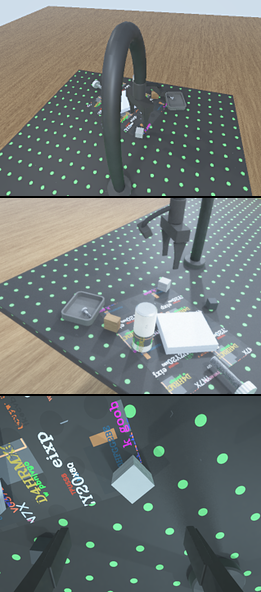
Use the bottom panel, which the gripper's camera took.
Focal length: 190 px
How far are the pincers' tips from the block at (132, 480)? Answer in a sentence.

I estimate 7.9 cm.

